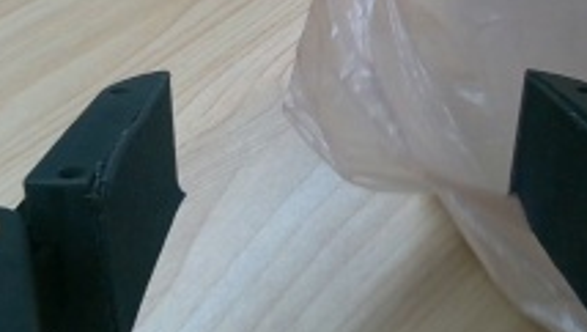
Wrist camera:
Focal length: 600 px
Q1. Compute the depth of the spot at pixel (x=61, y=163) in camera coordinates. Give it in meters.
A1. ~0.078 meters

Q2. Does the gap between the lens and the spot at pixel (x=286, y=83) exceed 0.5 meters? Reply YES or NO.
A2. NO

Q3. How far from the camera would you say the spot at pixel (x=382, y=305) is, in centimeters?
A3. ~18.7 centimeters

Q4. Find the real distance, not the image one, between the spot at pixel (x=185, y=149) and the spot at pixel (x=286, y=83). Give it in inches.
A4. ~1.9 inches

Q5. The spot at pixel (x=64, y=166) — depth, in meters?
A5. ~0.077 meters

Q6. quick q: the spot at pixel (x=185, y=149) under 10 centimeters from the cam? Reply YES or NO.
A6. NO

